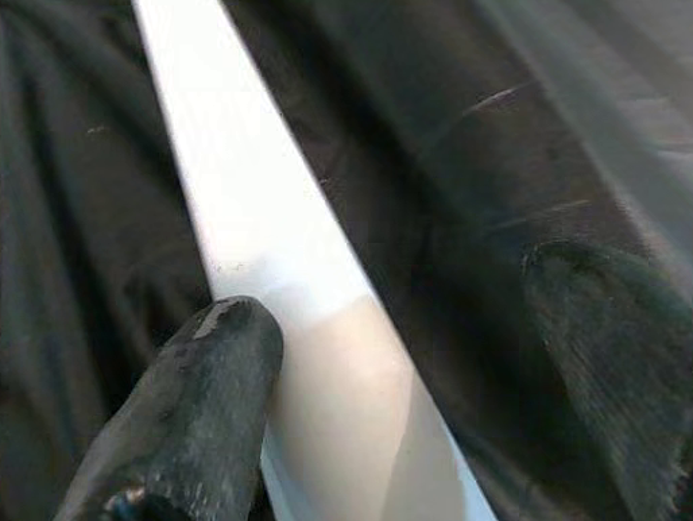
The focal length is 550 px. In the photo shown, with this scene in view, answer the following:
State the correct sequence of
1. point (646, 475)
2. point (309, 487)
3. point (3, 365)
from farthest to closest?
point (3, 365) → point (309, 487) → point (646, 475)

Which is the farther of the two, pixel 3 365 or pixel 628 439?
pixel 3 365

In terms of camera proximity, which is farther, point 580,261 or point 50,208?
point 50,208

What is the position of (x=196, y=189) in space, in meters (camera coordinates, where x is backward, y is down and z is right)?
(-0.129, -0.017, -0.036)

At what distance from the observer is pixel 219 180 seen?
12.9cm

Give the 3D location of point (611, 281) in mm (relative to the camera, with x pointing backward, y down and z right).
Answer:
(-78, 3, 38)

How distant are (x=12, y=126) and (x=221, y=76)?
0.078 metres

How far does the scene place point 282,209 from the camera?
0.408 feet

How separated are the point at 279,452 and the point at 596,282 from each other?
0.063 meters

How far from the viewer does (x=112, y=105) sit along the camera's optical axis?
0.188 metres

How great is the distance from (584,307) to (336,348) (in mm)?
45

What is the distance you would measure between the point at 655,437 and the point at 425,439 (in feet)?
0.138

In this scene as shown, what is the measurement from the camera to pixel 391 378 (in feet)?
0.335

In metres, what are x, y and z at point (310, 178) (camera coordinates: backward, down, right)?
(-0.132, -0.020, -0.009)

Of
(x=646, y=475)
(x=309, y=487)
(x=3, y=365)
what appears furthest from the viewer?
(x=3, y=365)

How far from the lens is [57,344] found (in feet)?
0.460

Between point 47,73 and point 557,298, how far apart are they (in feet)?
0.632

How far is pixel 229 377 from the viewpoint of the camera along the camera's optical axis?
0.246 ft

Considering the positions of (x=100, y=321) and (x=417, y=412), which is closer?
(x=417, y=412)

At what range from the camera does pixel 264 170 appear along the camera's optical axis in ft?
0.432

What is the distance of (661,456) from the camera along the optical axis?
6.3 centimetres

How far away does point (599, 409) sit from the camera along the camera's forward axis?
0.245 feet

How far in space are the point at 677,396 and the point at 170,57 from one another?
146 millimetres
